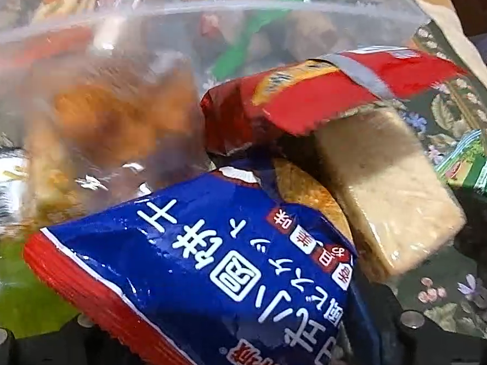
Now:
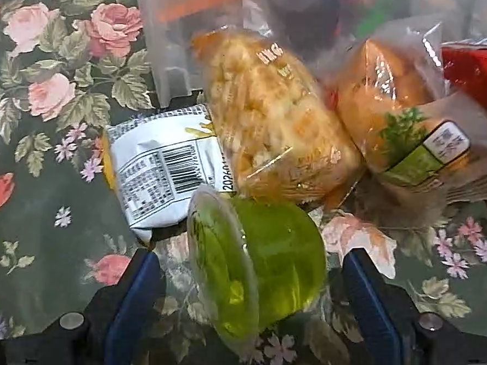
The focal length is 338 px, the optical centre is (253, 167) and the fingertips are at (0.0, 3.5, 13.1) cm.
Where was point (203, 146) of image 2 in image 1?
[14, 187]
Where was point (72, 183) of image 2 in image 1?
out of view
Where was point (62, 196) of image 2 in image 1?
out of view
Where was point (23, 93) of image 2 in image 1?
out of view
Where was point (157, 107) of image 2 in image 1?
[12, 145]
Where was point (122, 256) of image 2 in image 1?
out of view
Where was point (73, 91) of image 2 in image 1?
out of view
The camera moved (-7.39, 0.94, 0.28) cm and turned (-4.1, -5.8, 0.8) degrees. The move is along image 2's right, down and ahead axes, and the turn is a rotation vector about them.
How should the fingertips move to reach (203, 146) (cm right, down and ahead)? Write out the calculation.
Match in image 1: (14, 187)
Lens distortion: too large to triangulate
Depth ≈ 12.9 cm
Right of the camera = (x - centre x) * depth / focal length = (203 - 253) * 12.9 / 338 = -1.9 cm
Down from the camera = (y - centre y) * depth / focal length = (146 - 167) * 12.9 / 338 = -0.8 cm
Offset = (right, down, depth) - fingertips = (-1.9, -0.8, 12.9) - (0.0, 3.5, 13.1) = (-1.9, -4.3, -0.2) cm
Between the fingers? no
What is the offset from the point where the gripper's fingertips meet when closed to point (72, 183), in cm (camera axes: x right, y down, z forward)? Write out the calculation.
Match in image 1: out of view, so can't triangulate
Depth ≈ 14.8 cm
Right of the camera ≈ -8.8 cm
Down from the camera ≈ 0.8 cm
Offset = (right, down, depth) - fingertips = (-8.8, 0.8, 14.8) - (0.0, 3.5, 13.1) = (-8.8, -2.7, 1.7) cm
Between the fingers? no
